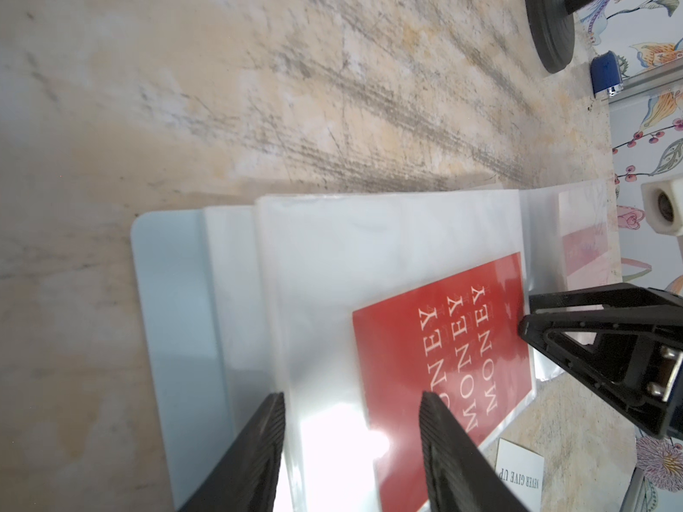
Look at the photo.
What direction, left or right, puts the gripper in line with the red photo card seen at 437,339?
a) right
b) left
a)
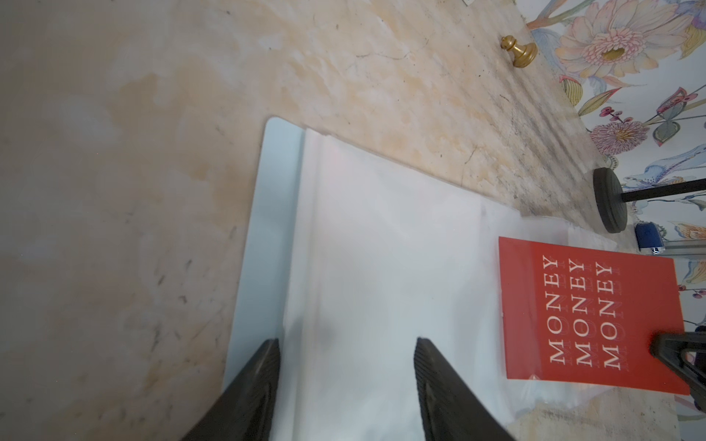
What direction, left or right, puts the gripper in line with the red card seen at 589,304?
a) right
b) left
a)
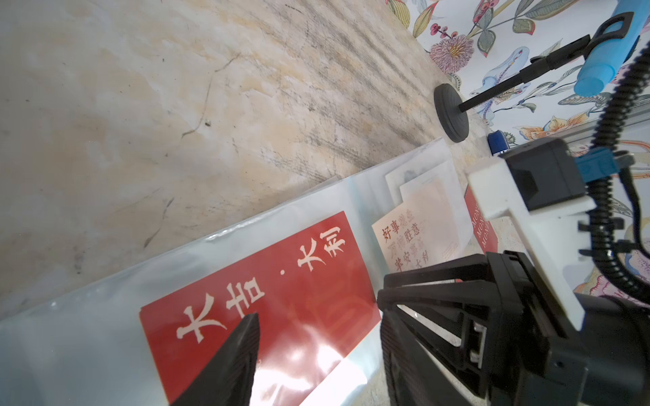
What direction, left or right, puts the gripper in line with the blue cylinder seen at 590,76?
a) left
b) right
b)
